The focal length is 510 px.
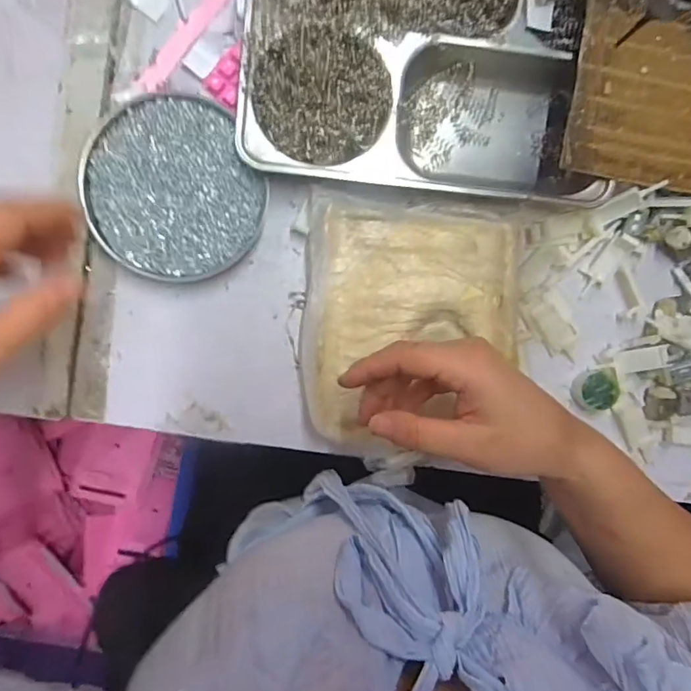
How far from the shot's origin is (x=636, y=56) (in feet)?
1.204

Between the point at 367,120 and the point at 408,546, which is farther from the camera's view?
the point at 367,120

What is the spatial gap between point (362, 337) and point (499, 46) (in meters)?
0.237

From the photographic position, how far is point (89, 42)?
1.267 ft

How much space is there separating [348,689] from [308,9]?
1.307ft

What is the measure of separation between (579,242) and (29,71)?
44.9 centimetres

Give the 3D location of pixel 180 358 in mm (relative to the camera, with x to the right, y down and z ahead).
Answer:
(-135, 10, 416)

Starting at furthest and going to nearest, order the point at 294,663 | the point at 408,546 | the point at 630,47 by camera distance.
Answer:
the point at 630,47
the point at 408,546
the point at 294,663

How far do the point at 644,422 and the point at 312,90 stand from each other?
374 mm

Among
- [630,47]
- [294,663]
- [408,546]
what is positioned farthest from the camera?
[630,47]

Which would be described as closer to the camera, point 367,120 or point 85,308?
point 367,120

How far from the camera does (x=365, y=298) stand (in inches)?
15.43

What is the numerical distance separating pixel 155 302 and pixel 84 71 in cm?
18.2

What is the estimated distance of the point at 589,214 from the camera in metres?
0.408

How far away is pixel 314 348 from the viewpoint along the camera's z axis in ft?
1.251

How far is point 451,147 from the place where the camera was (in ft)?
1.325

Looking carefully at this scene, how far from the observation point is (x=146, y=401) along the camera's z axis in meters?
0.417

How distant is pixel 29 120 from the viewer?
38.6 centimetres

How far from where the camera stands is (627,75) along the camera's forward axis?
36.8 centimetres

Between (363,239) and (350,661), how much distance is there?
27.1 cm

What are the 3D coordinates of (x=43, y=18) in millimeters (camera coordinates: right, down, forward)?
(-227, -246, 382)

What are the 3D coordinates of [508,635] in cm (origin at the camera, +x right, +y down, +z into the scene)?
(8.1, 14.4, 25.5)

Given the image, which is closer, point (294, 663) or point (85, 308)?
point (294, 663)
